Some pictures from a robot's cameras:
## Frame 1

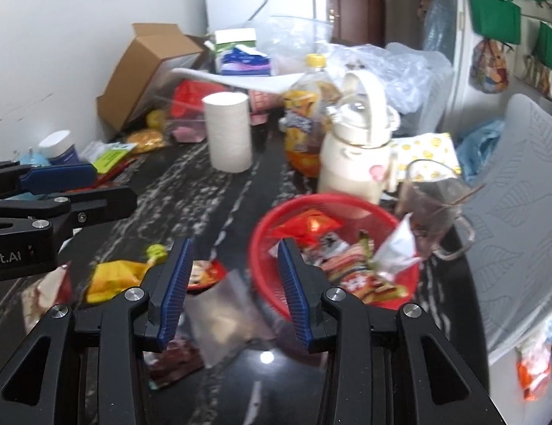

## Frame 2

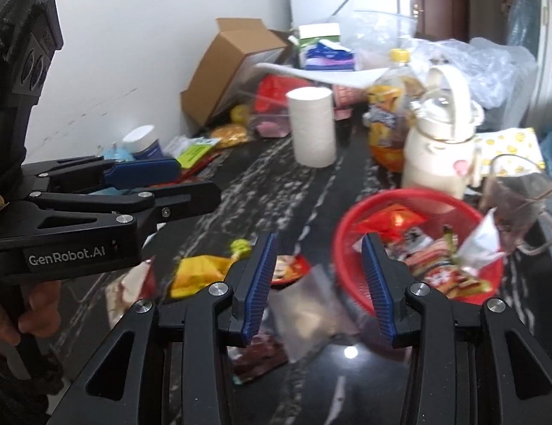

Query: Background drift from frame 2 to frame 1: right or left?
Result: left
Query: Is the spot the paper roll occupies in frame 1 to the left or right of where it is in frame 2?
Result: left
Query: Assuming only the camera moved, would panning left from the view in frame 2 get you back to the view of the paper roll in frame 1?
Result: no
